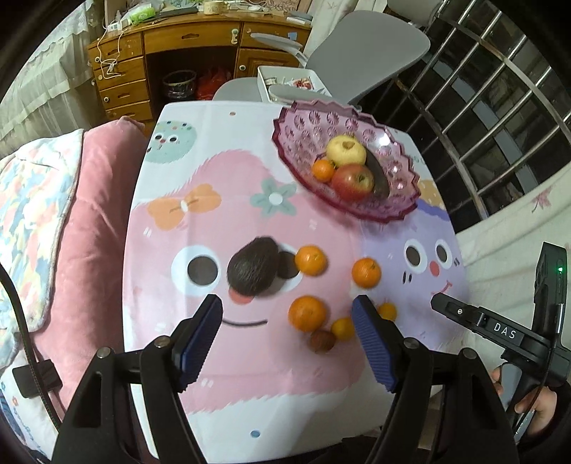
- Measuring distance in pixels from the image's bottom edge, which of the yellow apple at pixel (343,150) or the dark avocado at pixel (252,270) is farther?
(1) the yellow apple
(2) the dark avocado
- 1
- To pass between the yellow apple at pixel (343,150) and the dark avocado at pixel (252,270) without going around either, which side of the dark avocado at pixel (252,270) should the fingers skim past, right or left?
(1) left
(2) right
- 2
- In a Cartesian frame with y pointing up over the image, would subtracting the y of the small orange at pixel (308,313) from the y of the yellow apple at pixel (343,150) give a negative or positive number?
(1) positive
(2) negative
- 1
